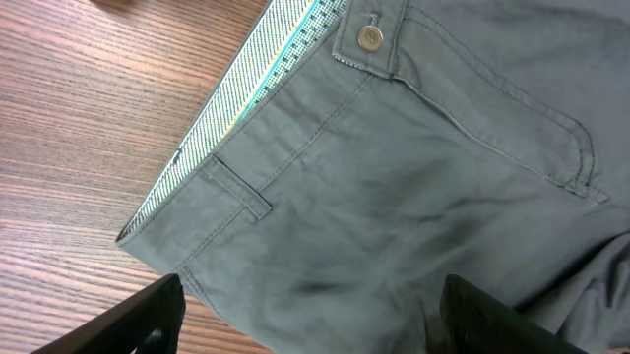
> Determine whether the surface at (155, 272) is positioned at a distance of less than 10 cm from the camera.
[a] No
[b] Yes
[a] No
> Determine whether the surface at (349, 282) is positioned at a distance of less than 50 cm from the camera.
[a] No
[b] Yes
[b] Yes
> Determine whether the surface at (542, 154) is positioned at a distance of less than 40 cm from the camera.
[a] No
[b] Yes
[b] Yes
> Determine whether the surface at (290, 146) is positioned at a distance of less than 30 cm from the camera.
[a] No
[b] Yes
[b] Yes
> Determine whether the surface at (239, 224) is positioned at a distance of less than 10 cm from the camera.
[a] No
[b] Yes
[a] No
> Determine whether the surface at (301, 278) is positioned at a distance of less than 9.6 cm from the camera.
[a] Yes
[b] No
[b] No
